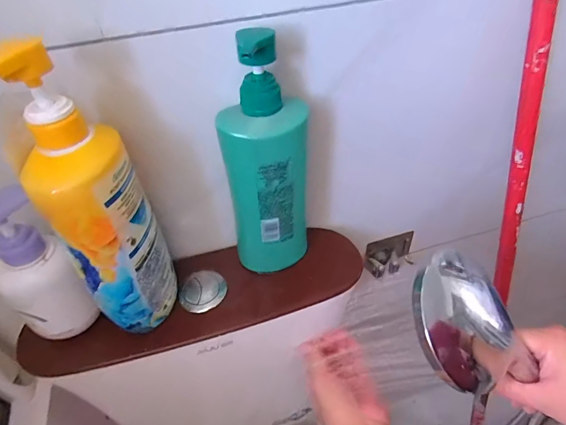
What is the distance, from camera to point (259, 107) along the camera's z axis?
0.318 m

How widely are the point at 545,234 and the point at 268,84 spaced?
3.833 ft

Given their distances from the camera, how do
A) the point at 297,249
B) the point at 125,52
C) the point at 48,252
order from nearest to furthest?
1. the point at 125,52
2. the point at 48,252
3. the point at 297,249

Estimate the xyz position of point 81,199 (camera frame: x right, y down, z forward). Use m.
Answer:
(-0.148, -0.010, 0.273)

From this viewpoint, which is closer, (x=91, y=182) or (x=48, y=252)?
(x=91, y=182)

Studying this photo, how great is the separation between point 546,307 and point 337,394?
1.110 metres

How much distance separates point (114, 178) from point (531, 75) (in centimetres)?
42.6

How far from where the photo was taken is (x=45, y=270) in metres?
0.341

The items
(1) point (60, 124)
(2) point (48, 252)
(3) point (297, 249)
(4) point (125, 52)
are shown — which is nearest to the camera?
(1) point (60, 124)

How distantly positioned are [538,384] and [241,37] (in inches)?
15.55

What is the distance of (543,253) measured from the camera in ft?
3.778

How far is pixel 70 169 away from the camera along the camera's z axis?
269 mm

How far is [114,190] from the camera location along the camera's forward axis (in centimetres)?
29.1

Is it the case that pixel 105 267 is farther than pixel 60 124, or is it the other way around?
pixel 105 267

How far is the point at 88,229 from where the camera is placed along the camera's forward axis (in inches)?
11.19

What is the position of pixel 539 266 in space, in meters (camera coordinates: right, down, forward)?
(0.811, 0.170, 1.168)

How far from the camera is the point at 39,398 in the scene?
0.484 metres

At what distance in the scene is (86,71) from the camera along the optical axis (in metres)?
0.303

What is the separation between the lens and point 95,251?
0.978 ft

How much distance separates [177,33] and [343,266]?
312mm

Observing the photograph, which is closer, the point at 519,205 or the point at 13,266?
the point at 13,266

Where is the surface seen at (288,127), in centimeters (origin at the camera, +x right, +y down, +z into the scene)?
(0.5, -7.8, 33.6)

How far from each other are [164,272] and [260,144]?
0.171 meters
